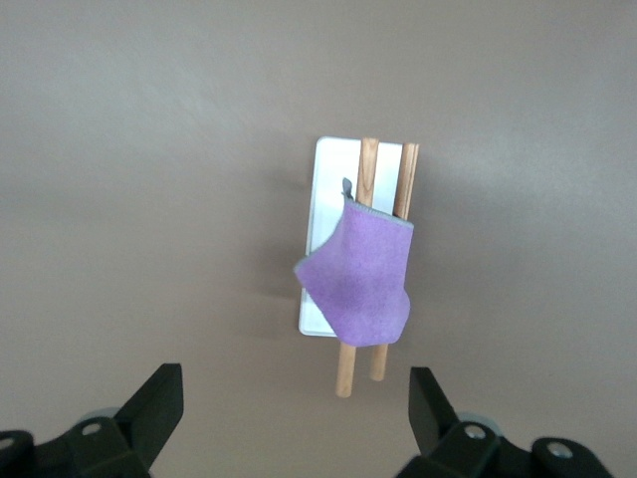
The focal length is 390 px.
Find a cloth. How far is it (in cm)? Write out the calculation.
Pixel: (352, 276)
Endpoints: (332, 328), (394, 217)
Apparent span = √((394 − 332)² + (328 − 217)²) = 127 px
Actual span ≈ 11.5 cm
Depth = focal length × actual span ÷ apparent span = 390 × 11.5 ÷ 127 = 35.3 cm
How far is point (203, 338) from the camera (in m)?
0.481
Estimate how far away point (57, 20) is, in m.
0.384
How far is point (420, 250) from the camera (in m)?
0.477
